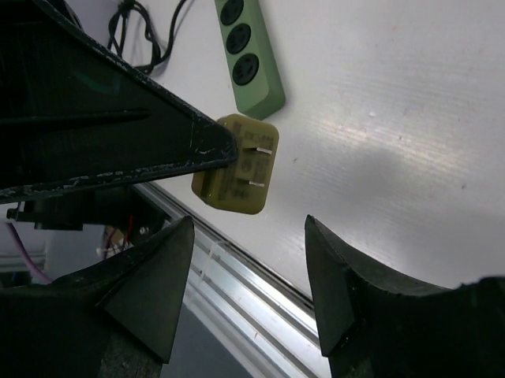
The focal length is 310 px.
Q1. How far must the end effector move forward until its tips are level with the green power strip?
A1. about 24.1 cm

Q2. How far is it from the fingertips to the yellow plug?
A2. about 3.4 cm

